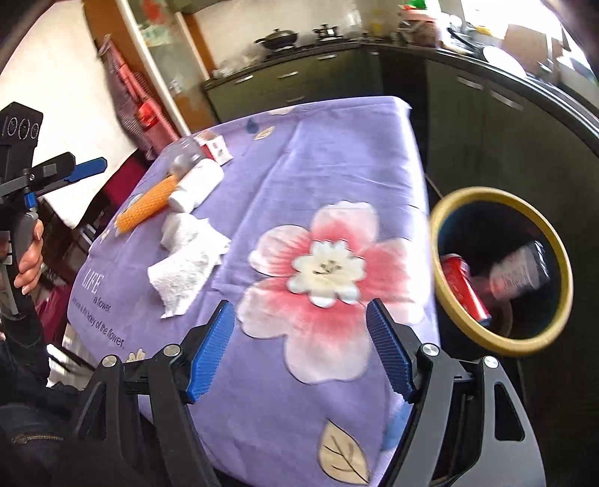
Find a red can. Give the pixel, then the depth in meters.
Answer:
[464, 289], 0.224 meters

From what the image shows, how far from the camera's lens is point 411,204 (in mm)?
203

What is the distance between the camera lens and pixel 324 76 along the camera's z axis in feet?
4.558

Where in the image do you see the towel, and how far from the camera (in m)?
(191, 262), 0.209 m

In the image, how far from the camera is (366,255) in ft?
0.604

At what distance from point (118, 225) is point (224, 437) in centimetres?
38.2

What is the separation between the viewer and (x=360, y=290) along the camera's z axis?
16.7 cm

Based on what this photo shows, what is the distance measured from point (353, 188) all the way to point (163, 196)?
300mm

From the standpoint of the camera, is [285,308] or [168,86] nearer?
[285,308]

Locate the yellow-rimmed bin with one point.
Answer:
(502, 270)

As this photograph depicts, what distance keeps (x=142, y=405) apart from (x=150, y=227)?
0.274 meters

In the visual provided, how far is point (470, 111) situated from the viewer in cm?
51.5

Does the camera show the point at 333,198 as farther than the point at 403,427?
Yes

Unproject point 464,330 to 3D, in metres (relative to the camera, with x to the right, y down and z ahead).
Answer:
(0.151, 0.074, 0.157)

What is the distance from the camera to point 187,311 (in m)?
0.199

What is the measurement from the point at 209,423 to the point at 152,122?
1493 mm

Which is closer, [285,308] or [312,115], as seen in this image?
[285,308]

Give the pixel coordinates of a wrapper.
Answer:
(520, 270)

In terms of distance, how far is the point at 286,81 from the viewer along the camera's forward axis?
1429 mm

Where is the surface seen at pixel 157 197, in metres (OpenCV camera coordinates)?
(-0.234, -0.085, 0.333)

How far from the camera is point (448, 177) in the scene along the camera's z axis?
0.867m

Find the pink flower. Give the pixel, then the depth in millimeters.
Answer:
[318, 285], 181 millimeters
